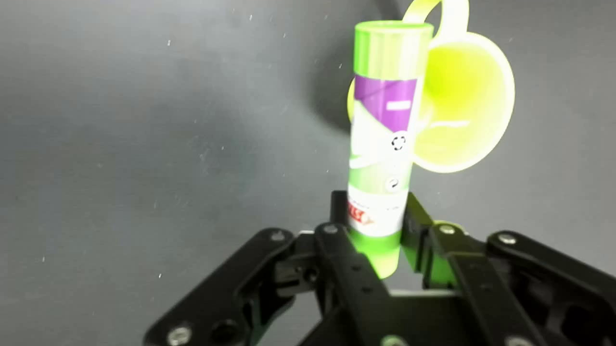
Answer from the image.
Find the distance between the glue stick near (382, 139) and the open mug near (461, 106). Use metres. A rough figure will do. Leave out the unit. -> 0.17
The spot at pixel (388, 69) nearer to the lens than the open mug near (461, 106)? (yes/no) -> Yes
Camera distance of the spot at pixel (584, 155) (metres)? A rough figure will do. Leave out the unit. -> 0.38
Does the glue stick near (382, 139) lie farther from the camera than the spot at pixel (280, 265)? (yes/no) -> Yes
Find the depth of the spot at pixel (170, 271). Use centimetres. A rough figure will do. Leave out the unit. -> 31
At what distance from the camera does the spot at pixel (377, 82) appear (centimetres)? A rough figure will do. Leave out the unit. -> 13
